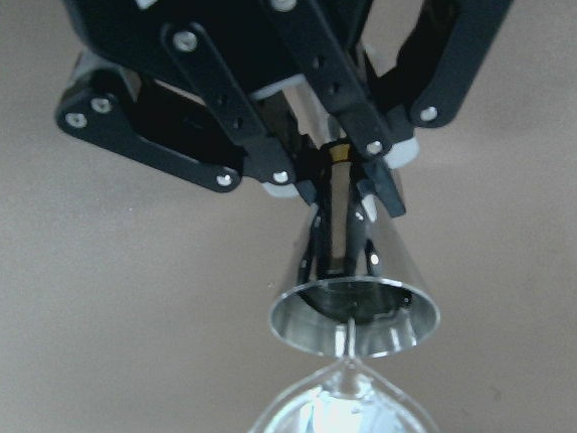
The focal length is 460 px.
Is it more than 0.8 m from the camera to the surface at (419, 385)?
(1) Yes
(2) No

2

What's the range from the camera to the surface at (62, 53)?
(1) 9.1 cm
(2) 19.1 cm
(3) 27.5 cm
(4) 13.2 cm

3

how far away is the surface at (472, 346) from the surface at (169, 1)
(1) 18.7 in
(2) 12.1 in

2

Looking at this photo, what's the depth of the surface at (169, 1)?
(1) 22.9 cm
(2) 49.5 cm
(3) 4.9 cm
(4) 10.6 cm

4

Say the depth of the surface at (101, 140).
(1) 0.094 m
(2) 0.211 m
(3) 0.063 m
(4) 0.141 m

4

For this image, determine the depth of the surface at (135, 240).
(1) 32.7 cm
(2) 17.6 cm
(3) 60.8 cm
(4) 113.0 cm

1

